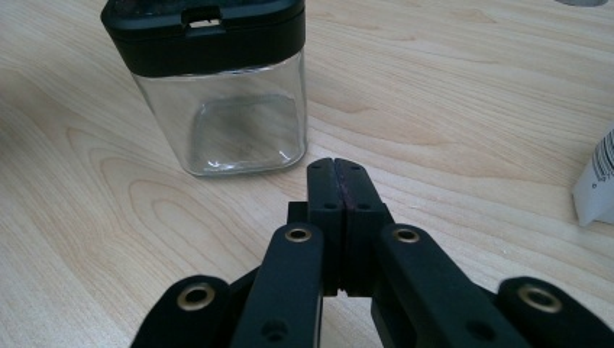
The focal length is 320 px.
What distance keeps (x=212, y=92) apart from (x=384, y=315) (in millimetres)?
102

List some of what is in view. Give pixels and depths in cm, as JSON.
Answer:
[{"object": "jar", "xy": [213, 93], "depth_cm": 12.7}]

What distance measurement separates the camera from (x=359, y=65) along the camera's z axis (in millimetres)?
233

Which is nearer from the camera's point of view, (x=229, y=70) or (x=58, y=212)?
(x=229, y=70)

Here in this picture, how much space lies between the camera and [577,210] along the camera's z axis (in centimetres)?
14.5

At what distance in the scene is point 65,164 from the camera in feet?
0.603

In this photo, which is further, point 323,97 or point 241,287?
point 323,97

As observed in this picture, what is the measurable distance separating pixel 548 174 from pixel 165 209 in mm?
199

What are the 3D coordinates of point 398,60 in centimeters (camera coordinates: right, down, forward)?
(7.0, -8.6, 23.6)

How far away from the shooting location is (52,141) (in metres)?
0.197

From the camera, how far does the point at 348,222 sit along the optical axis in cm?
8.0

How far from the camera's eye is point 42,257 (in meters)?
0.146

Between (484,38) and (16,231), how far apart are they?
1.090ft

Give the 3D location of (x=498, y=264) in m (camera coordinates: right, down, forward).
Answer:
(0.083, 0.038, 0.134)

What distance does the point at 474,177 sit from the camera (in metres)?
0.164

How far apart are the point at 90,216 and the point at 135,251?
36 mm

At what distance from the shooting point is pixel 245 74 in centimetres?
12.2
